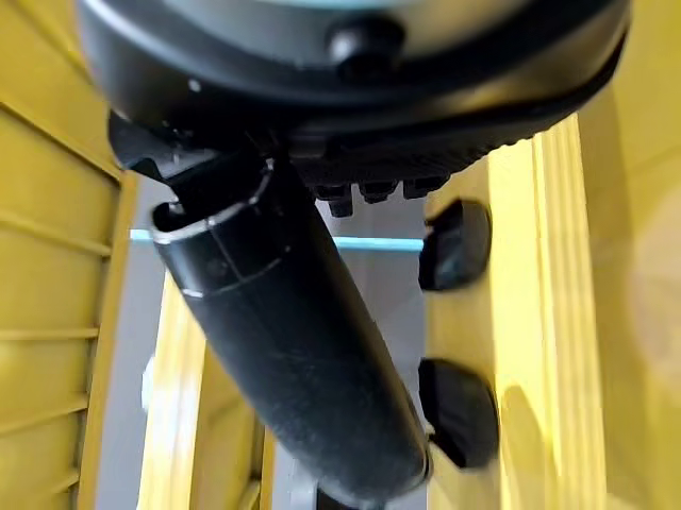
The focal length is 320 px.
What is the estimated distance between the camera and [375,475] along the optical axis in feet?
0.307

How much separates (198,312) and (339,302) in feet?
0.103

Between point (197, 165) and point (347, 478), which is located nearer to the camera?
point (197, 165)

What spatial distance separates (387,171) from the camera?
0.079 m

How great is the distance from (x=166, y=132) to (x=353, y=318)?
0.056 m

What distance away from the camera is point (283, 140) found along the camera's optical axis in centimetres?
6.3

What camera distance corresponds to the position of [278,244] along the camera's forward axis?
64 mm

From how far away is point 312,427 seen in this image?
8.2 centimetres

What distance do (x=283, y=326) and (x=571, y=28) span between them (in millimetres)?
69

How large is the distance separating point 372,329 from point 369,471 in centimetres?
4.3

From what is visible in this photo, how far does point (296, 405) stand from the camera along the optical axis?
0.079 metres

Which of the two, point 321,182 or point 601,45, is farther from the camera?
point 321,182

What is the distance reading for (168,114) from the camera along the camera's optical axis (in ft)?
0.186

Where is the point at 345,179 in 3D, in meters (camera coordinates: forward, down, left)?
(0.082, -0.021, -0.002)

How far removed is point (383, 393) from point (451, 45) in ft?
0.257

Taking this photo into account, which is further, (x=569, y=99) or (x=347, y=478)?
(x=347, y=478)

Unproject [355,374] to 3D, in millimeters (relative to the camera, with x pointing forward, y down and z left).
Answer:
(80, 28, -5)

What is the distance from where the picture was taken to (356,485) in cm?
9.3

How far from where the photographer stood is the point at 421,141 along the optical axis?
6.2 cm

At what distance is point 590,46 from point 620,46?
0.021 metres

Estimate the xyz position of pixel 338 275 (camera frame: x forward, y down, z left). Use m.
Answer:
(0.077, 0.003, 0.000)
